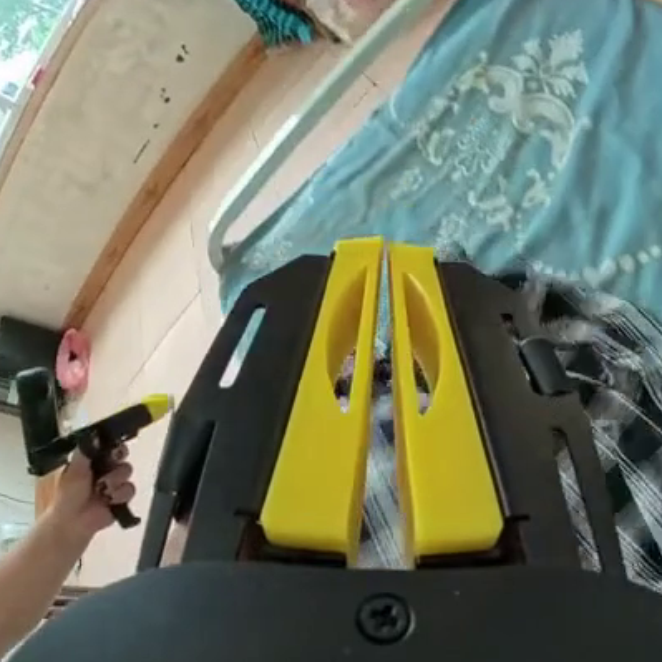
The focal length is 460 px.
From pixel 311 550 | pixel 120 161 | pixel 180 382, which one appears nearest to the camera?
pixel 311 550

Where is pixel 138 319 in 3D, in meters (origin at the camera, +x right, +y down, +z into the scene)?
(-1.084, -0.042, 2.511)

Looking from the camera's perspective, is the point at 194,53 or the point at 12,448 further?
the point at 12,448

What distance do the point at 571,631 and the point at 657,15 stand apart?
633mm

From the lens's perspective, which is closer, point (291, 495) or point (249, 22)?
point (291, 495)

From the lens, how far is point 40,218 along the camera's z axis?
272.3 centimetres

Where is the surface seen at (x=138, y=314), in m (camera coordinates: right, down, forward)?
(-1.094, -0.071, 2.532)

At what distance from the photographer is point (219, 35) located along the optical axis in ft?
7.526

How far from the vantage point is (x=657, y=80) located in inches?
14.74

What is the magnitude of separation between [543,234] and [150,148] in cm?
280.3

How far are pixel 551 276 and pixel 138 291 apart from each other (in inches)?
101.40

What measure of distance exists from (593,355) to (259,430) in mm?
400

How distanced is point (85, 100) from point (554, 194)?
278.6cm

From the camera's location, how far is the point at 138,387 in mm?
2283

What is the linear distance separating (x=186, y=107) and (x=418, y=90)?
239.0 cm

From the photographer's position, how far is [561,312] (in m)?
0.417

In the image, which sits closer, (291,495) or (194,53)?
(291,495)

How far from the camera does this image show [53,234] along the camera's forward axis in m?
2.847

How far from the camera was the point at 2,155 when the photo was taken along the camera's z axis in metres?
2.347

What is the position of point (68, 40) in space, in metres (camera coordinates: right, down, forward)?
(-1.574, -1.577, 2.106)

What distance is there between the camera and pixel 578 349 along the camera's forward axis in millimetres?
396

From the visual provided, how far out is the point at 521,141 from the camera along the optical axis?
49.4 cm

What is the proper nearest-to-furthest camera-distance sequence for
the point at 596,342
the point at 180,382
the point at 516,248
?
1. the point at 596,342
2. the point at 516,248
3. the point at 180,382
